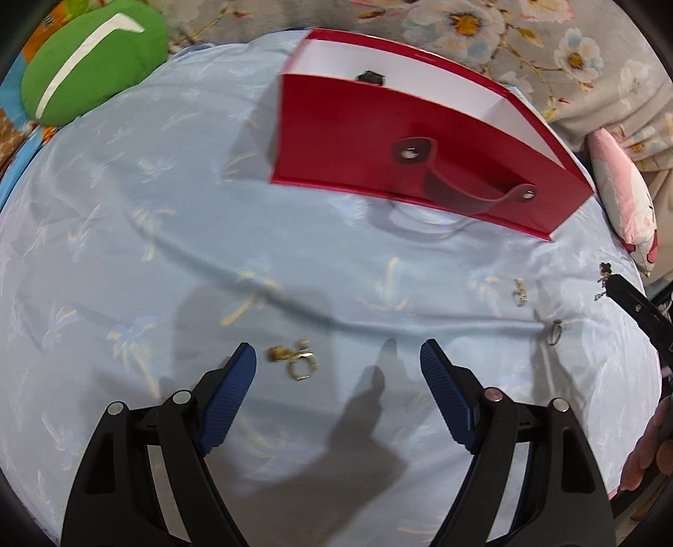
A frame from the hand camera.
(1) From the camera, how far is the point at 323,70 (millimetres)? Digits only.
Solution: 290
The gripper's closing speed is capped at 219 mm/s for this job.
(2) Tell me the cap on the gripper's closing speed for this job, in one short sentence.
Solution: The closing speed is capped at 219 mm/s.
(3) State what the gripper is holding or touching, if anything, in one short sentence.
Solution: The gripper's fingers are open and not holding anything.
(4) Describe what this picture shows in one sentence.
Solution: A gripper with two dark fingers is above a light blue patterned sheet with a red box and several small metallic items on it, and cushions and floral fabric lie around the edges.
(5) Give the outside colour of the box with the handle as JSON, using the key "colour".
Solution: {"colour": "red"}
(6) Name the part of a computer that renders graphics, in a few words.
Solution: The graphics processing unit (GPU)
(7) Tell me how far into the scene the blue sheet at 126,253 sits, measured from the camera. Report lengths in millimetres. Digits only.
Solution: 142
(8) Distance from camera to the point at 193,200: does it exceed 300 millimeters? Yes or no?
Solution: No
